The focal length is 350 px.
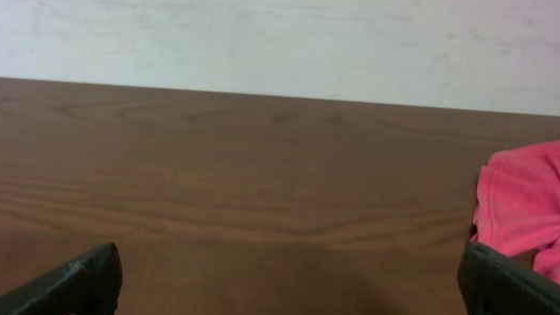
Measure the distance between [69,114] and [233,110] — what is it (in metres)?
0.240

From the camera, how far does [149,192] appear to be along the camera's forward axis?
1.220ft

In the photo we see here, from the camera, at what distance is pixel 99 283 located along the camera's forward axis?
0.088 meters

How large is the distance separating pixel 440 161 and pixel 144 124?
0.416m

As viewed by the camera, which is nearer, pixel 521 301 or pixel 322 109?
pixel 521 301

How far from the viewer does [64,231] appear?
318 mm

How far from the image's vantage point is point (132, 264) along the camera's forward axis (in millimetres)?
293

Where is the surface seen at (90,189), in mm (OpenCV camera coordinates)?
(-201, 34, 369)

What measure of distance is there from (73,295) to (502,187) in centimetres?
43.7

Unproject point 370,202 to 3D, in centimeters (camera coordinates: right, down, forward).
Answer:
(10.1, 4.9, 38.2)

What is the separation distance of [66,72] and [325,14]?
452 millimetres

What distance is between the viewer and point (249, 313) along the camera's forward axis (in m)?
0.263

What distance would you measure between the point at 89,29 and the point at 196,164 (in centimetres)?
32.7

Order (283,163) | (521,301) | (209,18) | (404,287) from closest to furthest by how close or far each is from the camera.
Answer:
(521,301) < (404,287) < (283,163) < (209,18)

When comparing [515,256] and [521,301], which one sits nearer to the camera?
[521,301]

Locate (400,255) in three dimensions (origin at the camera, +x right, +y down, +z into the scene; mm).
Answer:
(112, 91, 320)

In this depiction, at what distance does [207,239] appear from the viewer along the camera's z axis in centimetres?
32.2

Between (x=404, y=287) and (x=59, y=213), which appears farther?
(x=59, y=213)

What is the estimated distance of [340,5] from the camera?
52.4 cm

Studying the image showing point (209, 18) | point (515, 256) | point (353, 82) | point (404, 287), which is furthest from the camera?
point (353, 82)

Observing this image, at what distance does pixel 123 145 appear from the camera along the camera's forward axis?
44.5 cm

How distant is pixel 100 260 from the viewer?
89mm

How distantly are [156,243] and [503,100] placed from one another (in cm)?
62.0
